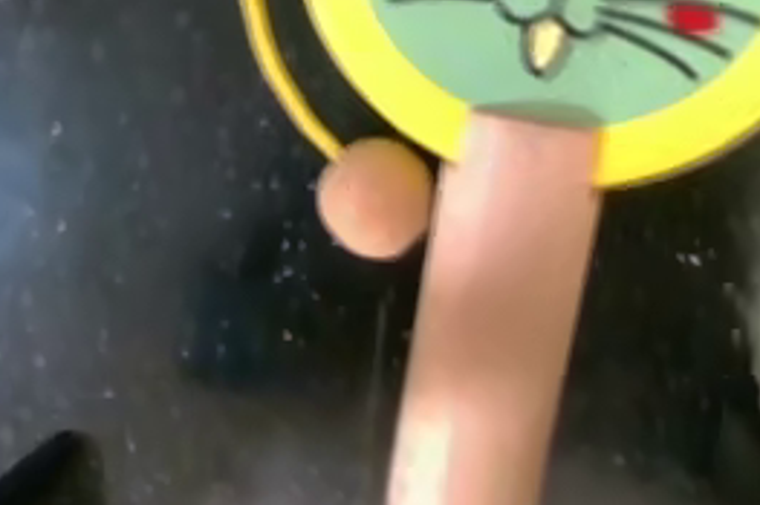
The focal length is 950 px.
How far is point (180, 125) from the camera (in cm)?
10.8
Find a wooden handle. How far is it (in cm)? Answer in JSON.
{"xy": [518, 200], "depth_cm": 9.2}
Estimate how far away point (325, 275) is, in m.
0.110
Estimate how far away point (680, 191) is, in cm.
9.9
